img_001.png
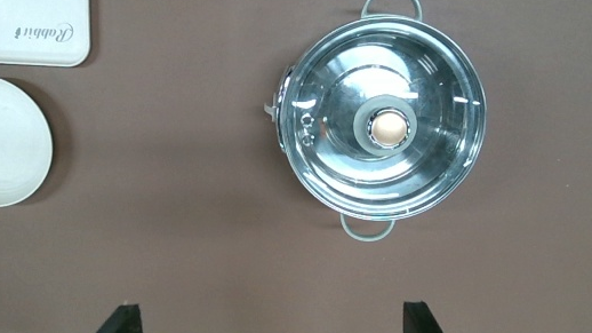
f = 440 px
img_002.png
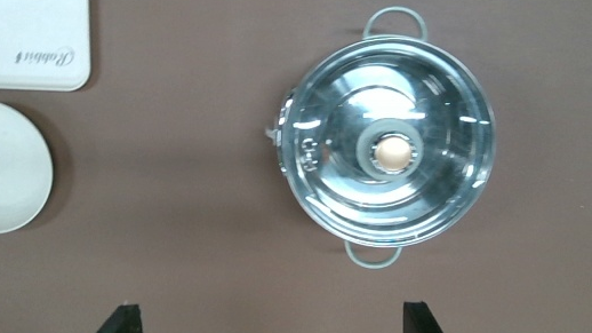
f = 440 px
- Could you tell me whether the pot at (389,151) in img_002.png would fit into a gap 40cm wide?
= Yes.
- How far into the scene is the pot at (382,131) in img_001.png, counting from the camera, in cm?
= 47.2
